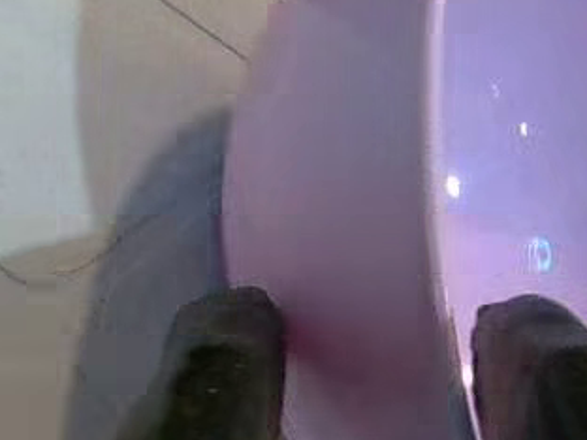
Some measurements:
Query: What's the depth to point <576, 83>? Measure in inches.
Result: 7.8
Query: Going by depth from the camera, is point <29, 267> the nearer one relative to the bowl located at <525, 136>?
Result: yes
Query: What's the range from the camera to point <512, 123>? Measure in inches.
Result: 8.0
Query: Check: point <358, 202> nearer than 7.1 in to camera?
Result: yes
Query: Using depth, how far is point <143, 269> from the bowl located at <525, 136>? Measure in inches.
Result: 4.6
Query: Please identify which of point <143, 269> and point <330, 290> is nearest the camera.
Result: point <330, 290>
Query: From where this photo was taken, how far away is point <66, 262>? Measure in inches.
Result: 4.7
